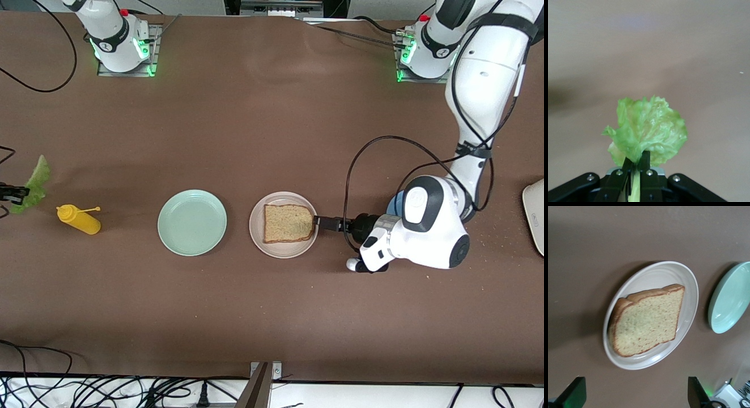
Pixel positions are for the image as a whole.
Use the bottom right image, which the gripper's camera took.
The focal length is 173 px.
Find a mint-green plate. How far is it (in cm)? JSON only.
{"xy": [733, 297], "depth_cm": 48.0}
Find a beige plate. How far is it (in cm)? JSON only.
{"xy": [687, 291], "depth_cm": 32.9}
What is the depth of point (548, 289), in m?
0.191
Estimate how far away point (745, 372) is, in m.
1.112
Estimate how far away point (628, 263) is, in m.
0.240
